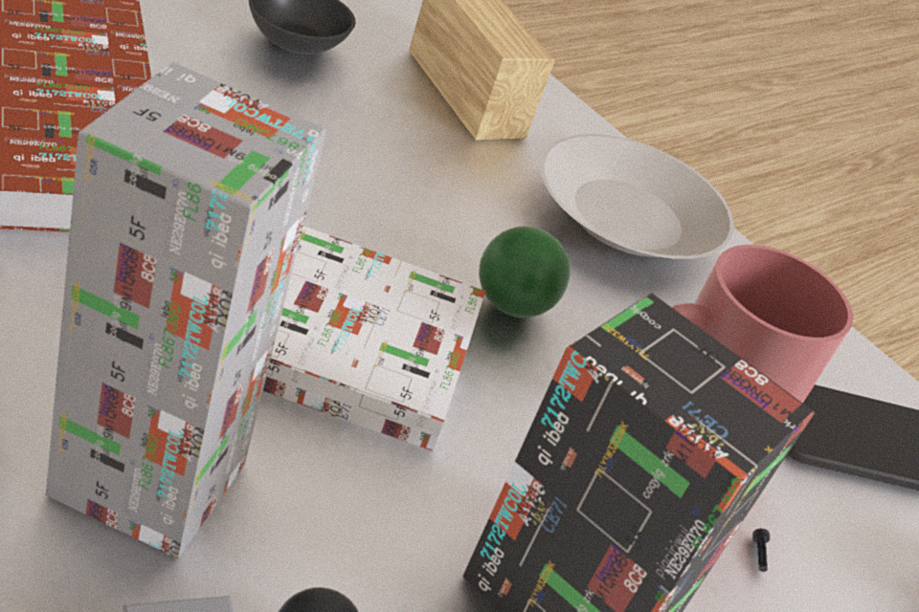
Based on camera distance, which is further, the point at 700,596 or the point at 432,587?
the point at 700,596

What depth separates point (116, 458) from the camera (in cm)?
52.4

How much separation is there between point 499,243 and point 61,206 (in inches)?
10.08

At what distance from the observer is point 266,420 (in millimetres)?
629

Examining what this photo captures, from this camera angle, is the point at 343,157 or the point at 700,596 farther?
the point at 343,157

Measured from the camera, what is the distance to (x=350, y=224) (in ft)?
2.556

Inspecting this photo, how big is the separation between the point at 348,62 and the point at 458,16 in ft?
0.314

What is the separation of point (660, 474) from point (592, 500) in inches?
1.61

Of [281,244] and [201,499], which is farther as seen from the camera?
[201,499]

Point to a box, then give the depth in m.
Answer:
(634, 470), 0.490 m

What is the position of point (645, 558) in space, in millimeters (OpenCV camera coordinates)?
(78, 106, 503)

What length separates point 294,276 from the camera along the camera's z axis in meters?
0.686

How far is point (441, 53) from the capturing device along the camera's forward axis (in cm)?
93.1

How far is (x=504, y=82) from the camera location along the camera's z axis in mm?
873

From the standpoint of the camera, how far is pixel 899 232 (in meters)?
2.532

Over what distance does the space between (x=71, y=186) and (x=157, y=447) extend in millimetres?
236

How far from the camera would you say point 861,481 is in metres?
0.725

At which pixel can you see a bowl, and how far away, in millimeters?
(304, 23), 955 millimeters

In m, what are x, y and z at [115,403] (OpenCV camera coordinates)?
(-0.145, 0.041, 0.504)
